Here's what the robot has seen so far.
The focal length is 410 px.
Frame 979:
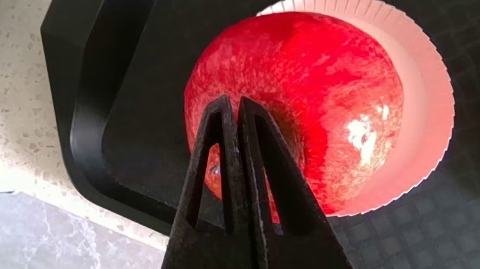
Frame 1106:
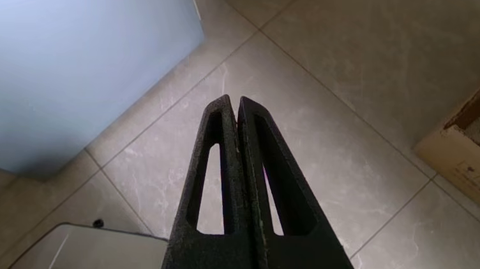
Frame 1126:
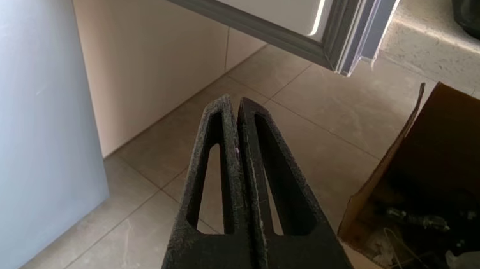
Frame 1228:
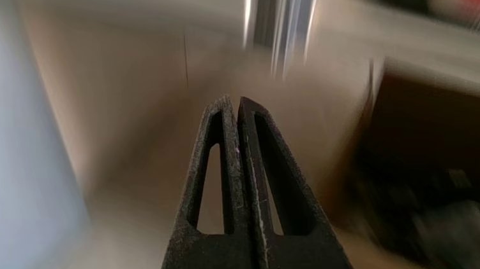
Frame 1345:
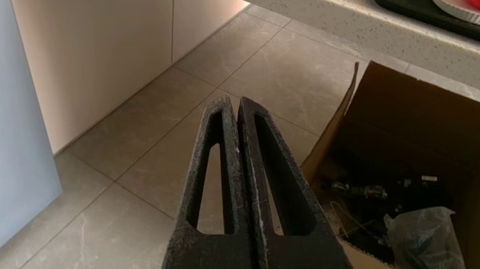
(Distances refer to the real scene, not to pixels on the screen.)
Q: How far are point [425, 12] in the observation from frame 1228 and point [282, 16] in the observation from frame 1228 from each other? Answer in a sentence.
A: A straight line from point [425, 12] in the observation from frame 1228 to point [282, 16] in the observation from frame 1228 would be 19.7 cm long.
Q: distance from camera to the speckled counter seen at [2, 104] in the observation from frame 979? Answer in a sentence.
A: The camera's distance to the speckled counter seen at [2, 104] in the observation from frame 979 comes out to 23.0 cm.
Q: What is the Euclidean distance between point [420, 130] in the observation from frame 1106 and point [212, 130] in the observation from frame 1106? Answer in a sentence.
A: Point [420, 130] in the observation from frame 1106 and point [212, 130] in the observation from frame 1106 are 111.0 cm apart.
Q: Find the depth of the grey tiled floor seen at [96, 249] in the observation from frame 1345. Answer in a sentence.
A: From where the picture was taken, the grey tiled floor seen at [96, 249] in the observation from frame 1345 is about 116.0 cm away.
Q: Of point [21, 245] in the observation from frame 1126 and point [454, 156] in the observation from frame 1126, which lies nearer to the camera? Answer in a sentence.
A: Comparing point [21, 245] in the observation from frame 1126 with point [454, 156] in the observation from frame 1126, the nearer to the camera is point [21, 245] in the observation from frame 1126.
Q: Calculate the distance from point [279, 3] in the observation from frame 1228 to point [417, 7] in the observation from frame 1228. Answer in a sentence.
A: The direct distance between point [279, 3] in the observation from frame 1228 and point [417, 7] in the observation from frame 1228 works out to 20.4 cm.
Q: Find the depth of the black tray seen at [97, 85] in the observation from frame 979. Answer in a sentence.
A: The scene depth at the black tray seen at [97, 85] in the observation from frame 979 is 21.0 cm.
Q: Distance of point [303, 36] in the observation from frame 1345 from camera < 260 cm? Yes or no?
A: yes
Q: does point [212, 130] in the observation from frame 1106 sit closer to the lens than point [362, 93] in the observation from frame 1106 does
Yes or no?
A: yes
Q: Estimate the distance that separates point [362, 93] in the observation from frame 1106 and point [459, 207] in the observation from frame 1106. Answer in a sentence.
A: The Euclidean distance from point [362, 93] in the observation from frame 1106 to point [459, 207] in the observation from frame 1106 measures 36.8 cm.
